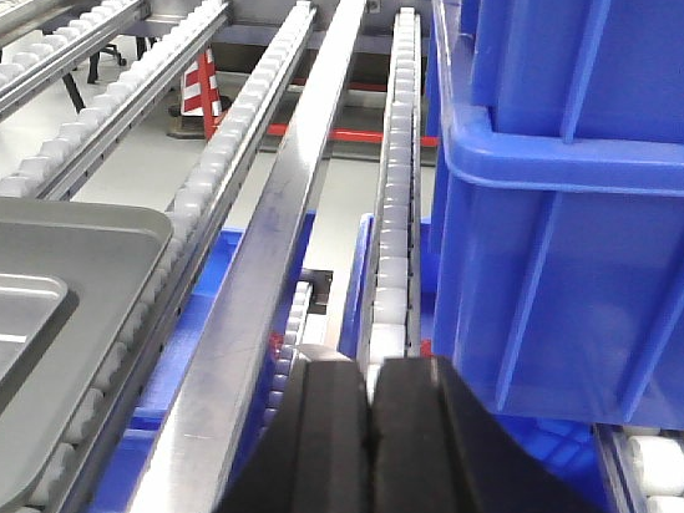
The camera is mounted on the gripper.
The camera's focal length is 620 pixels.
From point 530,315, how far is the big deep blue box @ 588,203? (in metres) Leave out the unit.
0.07

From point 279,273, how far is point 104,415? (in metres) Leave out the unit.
0.13

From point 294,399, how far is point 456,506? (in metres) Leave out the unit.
0.03

